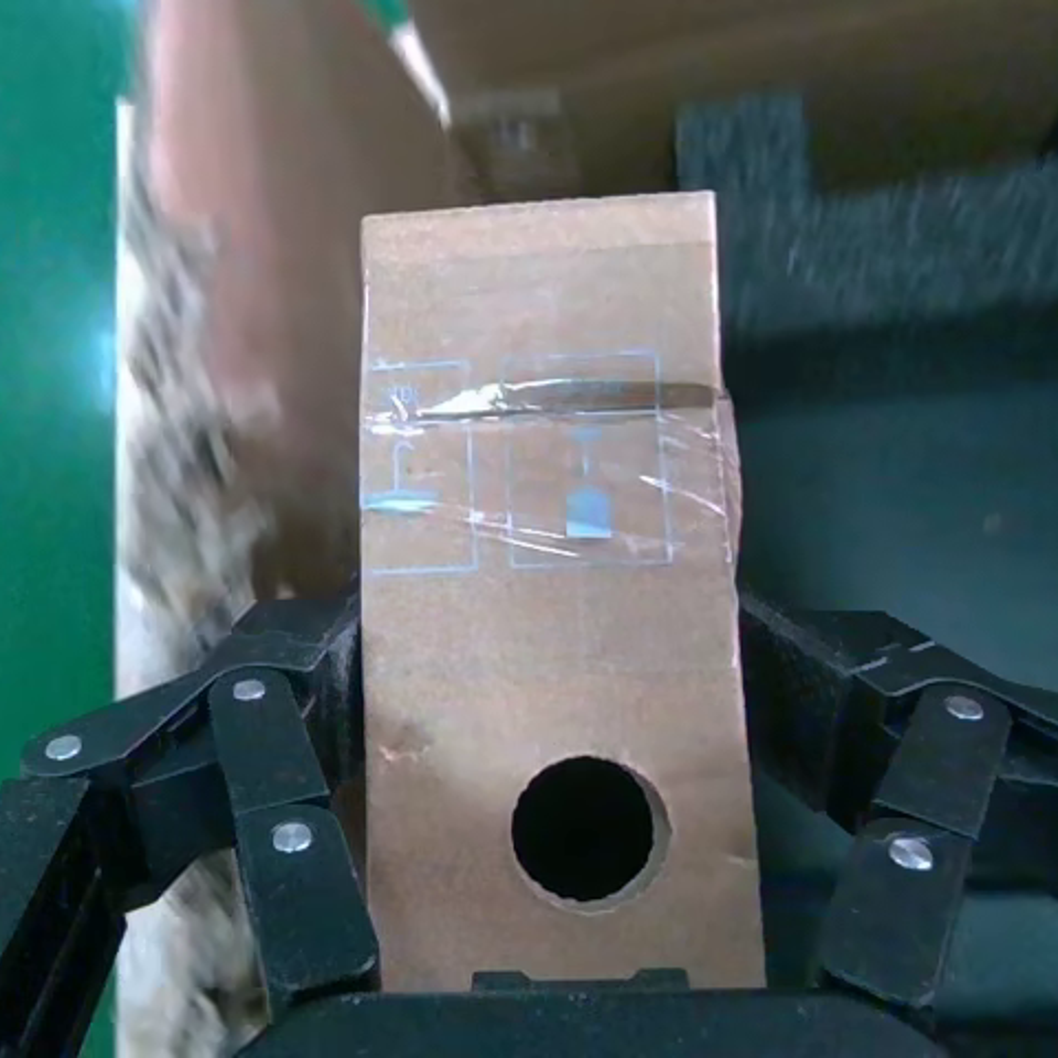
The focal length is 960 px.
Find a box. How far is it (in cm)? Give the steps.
Position in the image: (554, 717)
Endpoints: (363, 610), (733, 588)
Size in the image = sqrt((733 - 363)^2 + (610 - 588)^2) = 371 px
Physical size ≈ 5.3 cm
Distance = focal length * physical size / size in the image = 960 * 5.3 / 371 = 13.7 cm
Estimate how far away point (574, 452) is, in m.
0.14
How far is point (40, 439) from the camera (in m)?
0.38
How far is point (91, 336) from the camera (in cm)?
38.1
